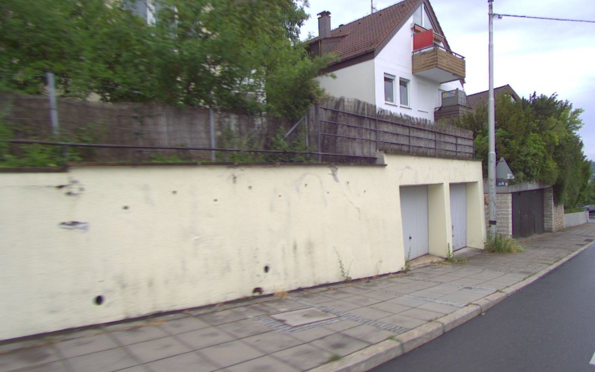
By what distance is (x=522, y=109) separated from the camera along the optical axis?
1822 centimetres

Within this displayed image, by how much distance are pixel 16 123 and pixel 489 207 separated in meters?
13.6

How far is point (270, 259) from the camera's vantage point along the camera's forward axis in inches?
240

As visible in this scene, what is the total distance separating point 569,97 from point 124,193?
31496 mm

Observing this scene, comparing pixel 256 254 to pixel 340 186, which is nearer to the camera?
pixel 256 254

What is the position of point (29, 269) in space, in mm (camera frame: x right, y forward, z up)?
(-2691, 3992, -802)

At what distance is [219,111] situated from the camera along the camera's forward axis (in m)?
6.20

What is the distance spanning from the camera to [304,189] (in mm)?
6742

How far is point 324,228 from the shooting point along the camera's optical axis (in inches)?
277

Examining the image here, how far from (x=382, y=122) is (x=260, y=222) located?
446cm

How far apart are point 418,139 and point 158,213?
7594 millimetres

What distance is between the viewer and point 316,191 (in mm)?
6953

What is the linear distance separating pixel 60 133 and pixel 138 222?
1306 mm

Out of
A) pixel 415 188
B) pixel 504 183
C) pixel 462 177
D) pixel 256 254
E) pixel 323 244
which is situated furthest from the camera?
pixel 504 183

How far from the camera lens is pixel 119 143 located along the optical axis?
5125 millimetres

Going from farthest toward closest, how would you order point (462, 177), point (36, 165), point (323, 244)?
point (462, 177) → point (323, 244) → point (36, 165)

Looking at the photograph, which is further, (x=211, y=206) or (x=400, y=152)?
(x=400, y=152)

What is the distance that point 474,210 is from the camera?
563 inches

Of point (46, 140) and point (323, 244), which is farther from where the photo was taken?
point (323, 244)

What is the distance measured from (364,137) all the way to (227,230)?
13.5 ft

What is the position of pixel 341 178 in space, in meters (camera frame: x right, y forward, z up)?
(0.84, 7.52, 0.14)

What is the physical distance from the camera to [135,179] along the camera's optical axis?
4785mm

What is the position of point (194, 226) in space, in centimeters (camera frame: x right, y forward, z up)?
(-136, 525, -51)
